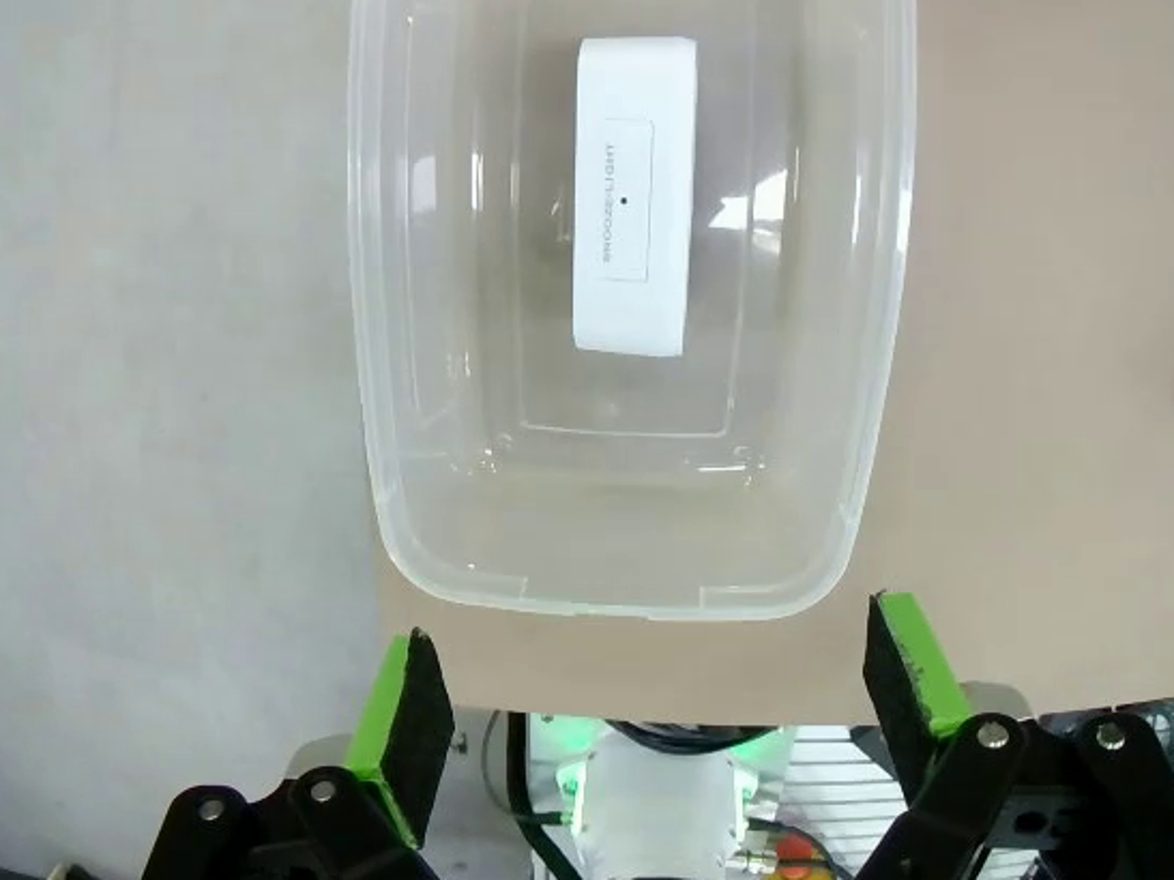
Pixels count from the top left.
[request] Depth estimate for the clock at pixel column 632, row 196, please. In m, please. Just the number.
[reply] 0.307
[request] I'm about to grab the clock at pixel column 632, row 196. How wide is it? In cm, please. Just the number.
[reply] 4.8
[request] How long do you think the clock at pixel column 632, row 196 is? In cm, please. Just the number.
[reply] 13.4
